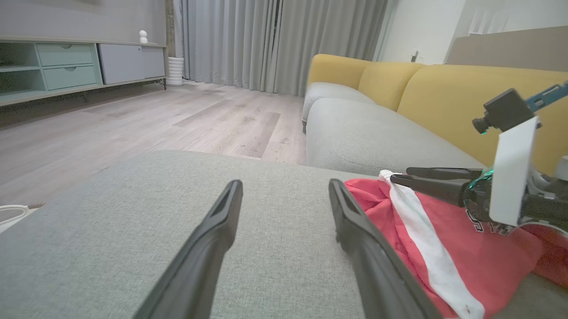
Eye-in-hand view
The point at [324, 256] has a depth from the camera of 22 centimeters.
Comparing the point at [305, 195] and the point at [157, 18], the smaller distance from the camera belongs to the point at [305, 195].
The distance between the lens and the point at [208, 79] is 353 centimeters.
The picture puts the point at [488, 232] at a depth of 23 centimeters.
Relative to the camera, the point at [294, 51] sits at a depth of 327 centimeters.
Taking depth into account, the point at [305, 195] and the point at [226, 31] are 371 centimeters apart.
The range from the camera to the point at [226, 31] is 323 centimeters.
